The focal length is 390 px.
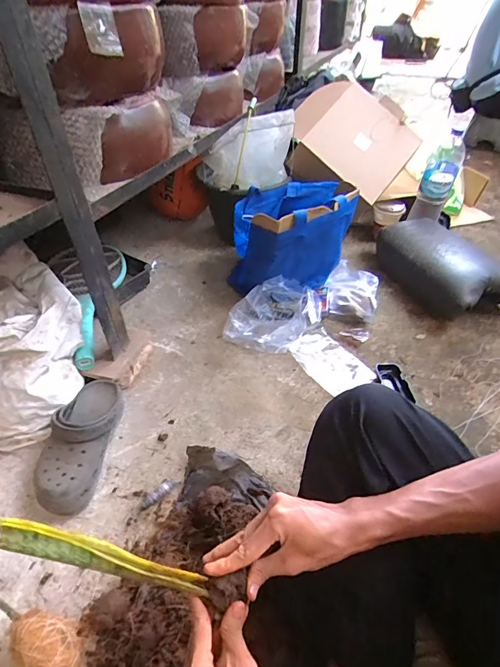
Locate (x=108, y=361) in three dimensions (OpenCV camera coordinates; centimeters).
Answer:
(-28.5, 5.5, 77.6)

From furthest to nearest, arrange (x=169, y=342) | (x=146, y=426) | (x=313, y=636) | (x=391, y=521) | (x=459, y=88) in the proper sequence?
(x=459, y=88) → (x=169, y=342) → (x=146, y=426) → (x=313, y=636) → (x=391, y=521)

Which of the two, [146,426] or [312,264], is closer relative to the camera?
[146,426]

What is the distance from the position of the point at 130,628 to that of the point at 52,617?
9.8 cm

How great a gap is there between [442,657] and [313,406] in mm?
408

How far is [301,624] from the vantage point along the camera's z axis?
0.46m

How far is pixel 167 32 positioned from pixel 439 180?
0.76 meters

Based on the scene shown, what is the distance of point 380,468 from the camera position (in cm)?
44.1

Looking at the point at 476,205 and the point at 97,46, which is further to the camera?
the point at 476,205

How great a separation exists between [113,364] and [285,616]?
0.52 m

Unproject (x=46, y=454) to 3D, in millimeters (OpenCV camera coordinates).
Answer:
(-333, 198, 633)

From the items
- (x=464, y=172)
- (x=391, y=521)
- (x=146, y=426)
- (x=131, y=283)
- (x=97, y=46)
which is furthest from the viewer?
(x=464, y=172)

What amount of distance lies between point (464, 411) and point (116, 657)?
27.60 inches

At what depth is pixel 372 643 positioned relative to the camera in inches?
17.53

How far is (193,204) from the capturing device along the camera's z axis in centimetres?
125.0

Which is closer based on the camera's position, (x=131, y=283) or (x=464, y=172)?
(x=131, y=283)

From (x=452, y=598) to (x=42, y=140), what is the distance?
0.77 metres

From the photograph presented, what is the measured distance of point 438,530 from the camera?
0.39m

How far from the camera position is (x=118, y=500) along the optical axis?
24.87 inches

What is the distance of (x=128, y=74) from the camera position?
0.67 meters

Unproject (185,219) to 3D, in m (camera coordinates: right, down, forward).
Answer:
(-0.219, -0.383, 1.305)

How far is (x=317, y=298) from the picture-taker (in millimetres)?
944

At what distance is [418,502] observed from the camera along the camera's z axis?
0.39 metres
